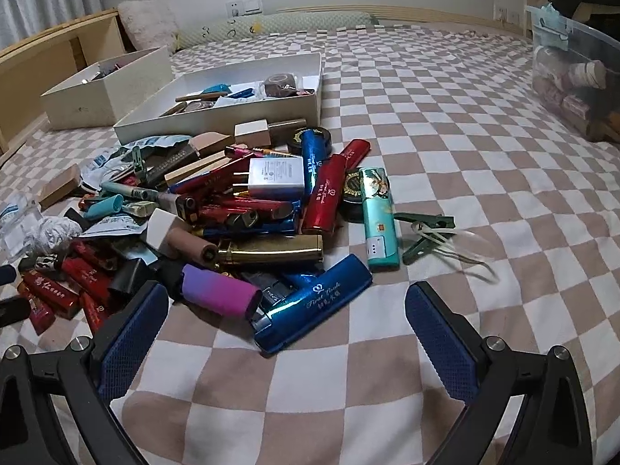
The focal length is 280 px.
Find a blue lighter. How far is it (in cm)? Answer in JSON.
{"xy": [289, 320], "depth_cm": 14.6}
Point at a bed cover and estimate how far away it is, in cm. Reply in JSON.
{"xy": [448, 111], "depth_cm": 34.8}
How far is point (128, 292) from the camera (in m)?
0.159
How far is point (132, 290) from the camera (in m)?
0.162
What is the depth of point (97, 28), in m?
0.840
